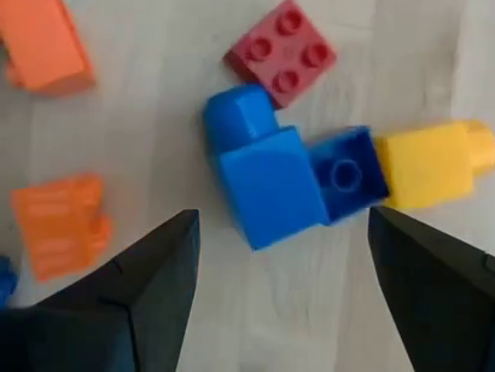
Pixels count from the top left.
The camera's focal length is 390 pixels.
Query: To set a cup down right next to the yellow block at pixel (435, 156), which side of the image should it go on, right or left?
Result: right
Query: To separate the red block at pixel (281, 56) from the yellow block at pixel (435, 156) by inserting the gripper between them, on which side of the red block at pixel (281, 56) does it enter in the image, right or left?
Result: right
